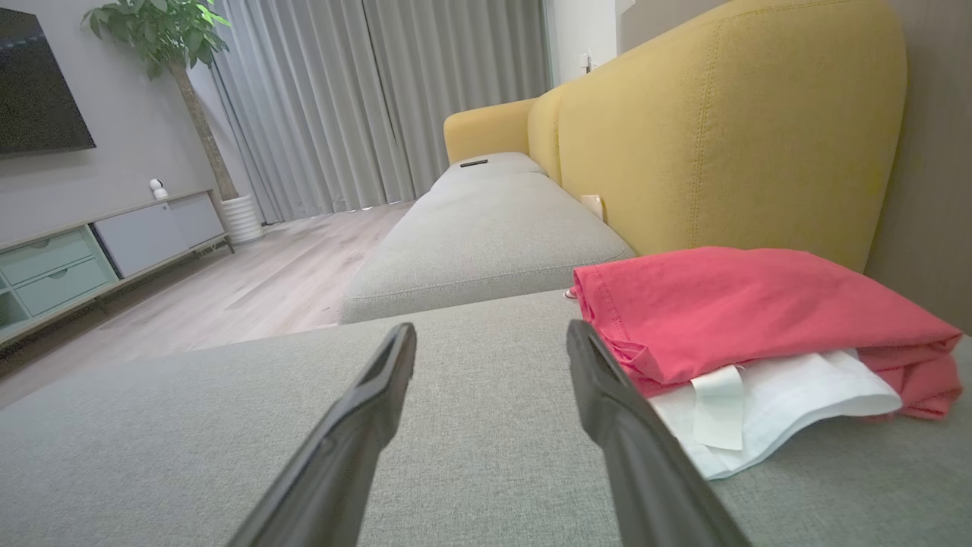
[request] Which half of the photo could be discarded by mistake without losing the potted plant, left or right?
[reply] Right
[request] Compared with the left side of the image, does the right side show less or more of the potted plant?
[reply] Less
